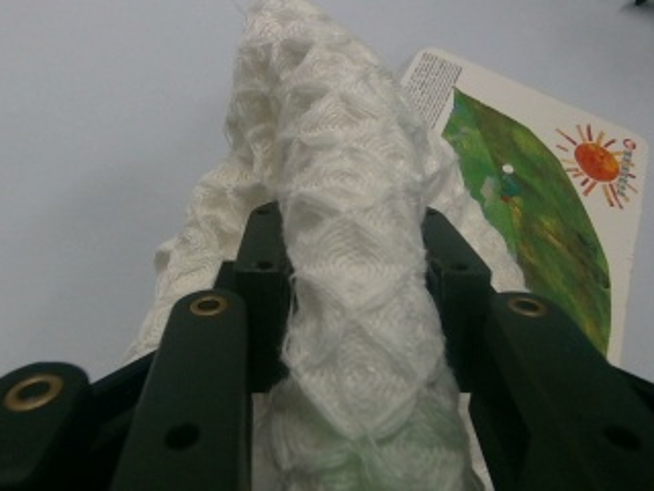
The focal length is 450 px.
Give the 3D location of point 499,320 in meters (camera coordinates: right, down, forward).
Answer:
(0.027, 0.012, 0.071)

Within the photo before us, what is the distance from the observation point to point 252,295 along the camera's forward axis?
0.076m

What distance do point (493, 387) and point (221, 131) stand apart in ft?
0.587

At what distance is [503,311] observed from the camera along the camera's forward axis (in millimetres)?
73

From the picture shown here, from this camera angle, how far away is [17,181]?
0.188 metres

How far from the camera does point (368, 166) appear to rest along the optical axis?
0.268 ft

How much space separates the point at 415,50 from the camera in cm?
25.4

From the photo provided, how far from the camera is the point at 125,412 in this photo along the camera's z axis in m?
0.067

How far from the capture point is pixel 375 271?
0.074 m

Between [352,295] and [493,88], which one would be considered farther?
[493,88]

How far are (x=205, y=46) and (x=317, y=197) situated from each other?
0.645 ft

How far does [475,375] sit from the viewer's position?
78 mm

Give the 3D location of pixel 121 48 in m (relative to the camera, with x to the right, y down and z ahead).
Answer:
(-0.108, -0.103, 0.228)

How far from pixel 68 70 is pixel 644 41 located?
33.9 centimetres

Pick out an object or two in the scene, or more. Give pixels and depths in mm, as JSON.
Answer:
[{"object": "white knitted cloth", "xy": [342, 205], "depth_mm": 76}]

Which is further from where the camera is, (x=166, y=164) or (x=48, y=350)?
(x=166, y=164)

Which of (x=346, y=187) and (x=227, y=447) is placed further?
(x=346, y=187)

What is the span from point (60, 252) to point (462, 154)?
0.180m
